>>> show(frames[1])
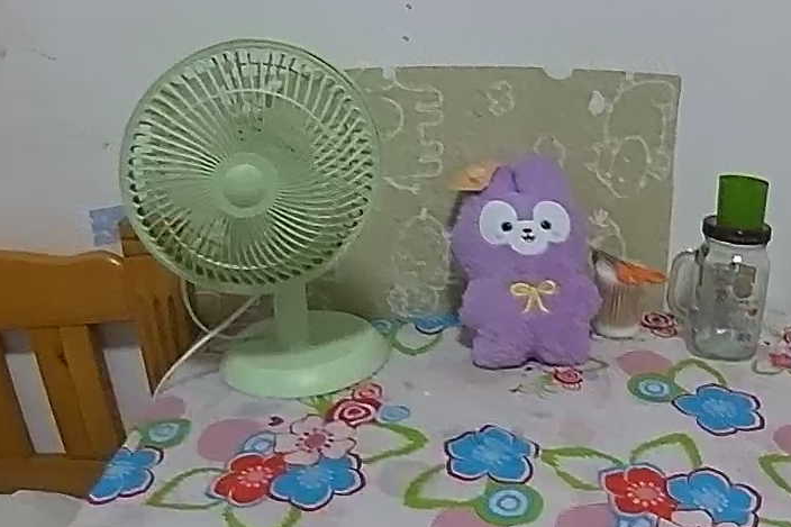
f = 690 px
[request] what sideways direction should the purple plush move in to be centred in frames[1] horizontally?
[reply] left
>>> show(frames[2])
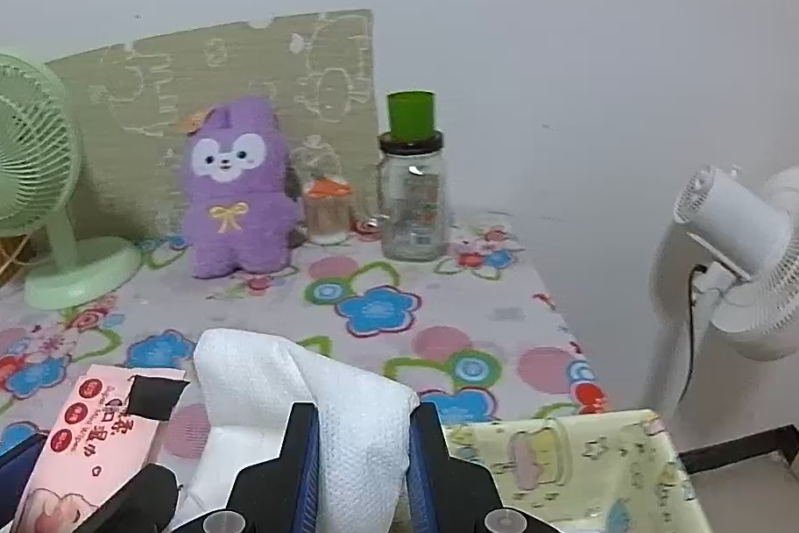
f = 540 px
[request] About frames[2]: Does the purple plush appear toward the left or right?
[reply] left
